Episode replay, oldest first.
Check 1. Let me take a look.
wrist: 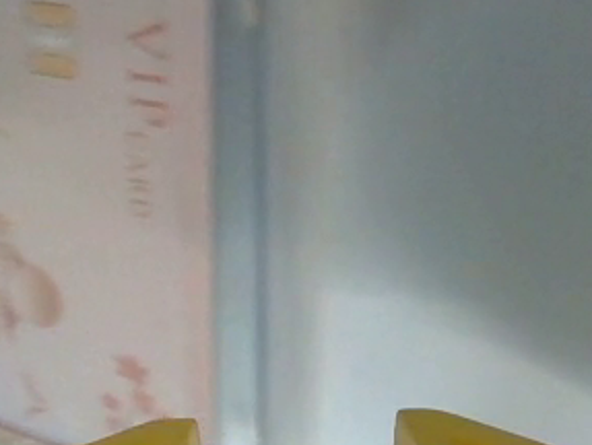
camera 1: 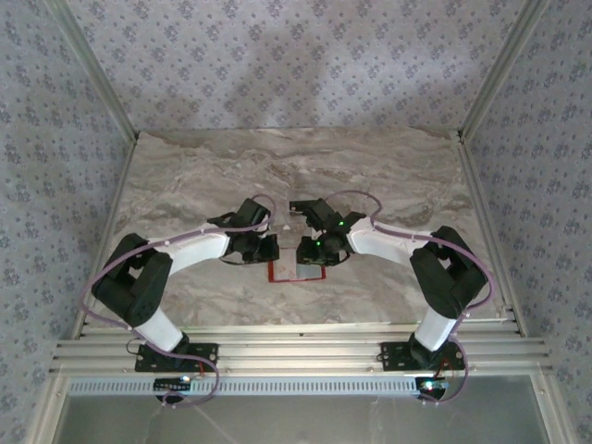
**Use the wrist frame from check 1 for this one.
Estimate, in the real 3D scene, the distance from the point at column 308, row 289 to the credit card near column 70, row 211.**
4.3 cm

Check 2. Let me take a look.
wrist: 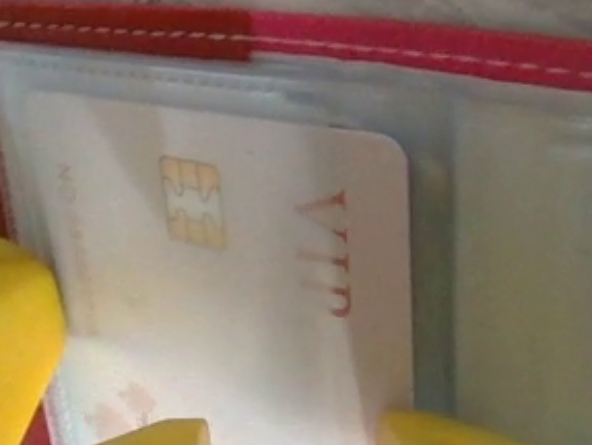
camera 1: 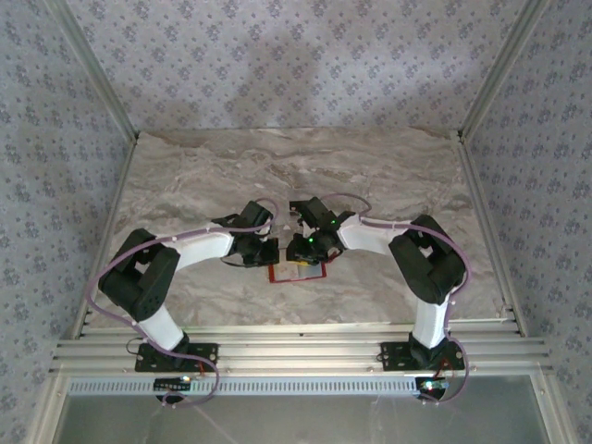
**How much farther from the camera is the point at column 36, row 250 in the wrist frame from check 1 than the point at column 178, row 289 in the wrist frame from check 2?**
3.5 cm

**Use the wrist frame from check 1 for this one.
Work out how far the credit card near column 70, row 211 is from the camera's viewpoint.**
13.3 cm

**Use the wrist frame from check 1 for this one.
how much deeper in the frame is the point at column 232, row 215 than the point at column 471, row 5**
2.3 cm

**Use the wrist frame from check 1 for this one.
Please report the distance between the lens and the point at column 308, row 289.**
12.1 cm

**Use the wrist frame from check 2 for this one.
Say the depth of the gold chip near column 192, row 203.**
9.8 cm

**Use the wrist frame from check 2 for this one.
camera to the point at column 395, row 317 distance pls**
9.0 cm

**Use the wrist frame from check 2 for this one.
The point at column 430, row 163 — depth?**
8.1 cm

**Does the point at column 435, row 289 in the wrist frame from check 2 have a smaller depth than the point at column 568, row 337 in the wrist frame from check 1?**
yes

